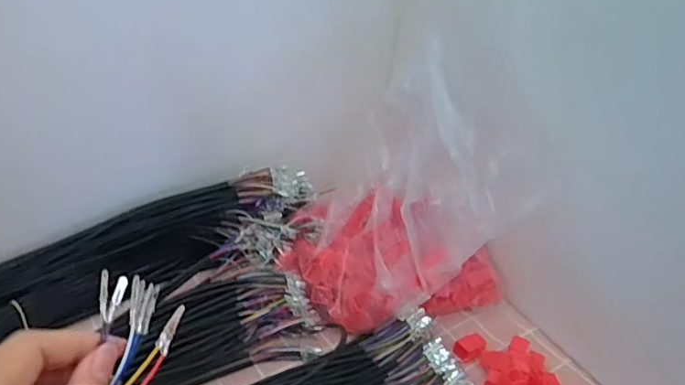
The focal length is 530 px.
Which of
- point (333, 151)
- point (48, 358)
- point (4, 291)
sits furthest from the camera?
point (333, 151)

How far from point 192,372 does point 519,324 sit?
35.1 cm

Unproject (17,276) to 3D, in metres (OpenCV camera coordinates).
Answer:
(-0.322, 0.084, 0.512)

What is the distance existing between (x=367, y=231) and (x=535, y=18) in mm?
248

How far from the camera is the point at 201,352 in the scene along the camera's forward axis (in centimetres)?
49.2

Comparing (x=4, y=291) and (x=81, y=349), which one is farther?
(x=4, y=291)

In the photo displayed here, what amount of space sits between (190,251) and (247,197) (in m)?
0.087

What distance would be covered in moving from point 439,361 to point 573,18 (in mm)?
326

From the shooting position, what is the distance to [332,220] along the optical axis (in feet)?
1.799

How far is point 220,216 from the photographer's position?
1.946 ft

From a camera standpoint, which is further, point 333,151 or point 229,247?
point 333,151

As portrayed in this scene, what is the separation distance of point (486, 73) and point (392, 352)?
0.298 metres

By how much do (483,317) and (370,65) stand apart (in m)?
0.339

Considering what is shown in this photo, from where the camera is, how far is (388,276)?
19.24 inches

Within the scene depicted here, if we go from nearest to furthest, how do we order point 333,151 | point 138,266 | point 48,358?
point 48,358, point 138,266, point 333,151

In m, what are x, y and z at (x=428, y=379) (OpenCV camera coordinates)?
(0.081, 0.179, 0.503)

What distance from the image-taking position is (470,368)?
528 millimetres

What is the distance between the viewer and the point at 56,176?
66.3cm

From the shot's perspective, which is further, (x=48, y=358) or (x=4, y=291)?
(x=4, y=291)

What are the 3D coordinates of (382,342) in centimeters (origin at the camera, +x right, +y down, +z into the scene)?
(3.9, 14.8, 51.7)

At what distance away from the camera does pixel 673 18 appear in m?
0.372

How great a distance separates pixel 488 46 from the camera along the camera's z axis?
1.835 ft

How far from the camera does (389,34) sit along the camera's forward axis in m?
0.684
